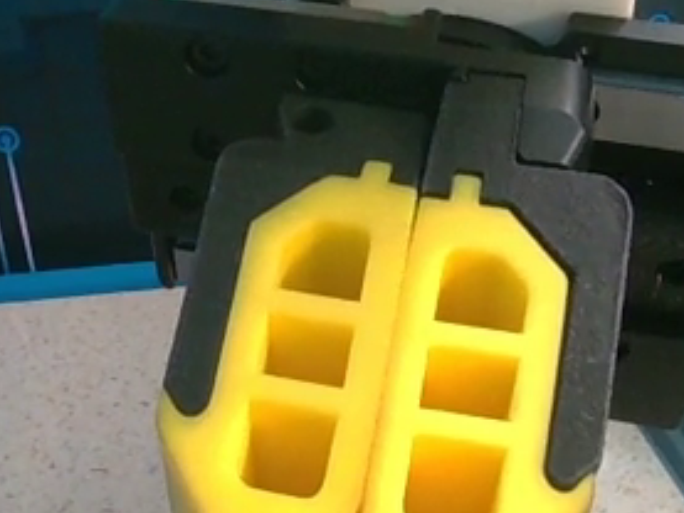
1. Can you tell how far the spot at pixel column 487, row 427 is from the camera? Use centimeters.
Estimated at 10.7 cm.
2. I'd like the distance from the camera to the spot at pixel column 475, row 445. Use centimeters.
10.6 cm.
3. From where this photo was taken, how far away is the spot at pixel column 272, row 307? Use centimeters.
Depth: 11.5 cm.
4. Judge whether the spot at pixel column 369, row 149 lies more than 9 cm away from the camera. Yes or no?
Yes
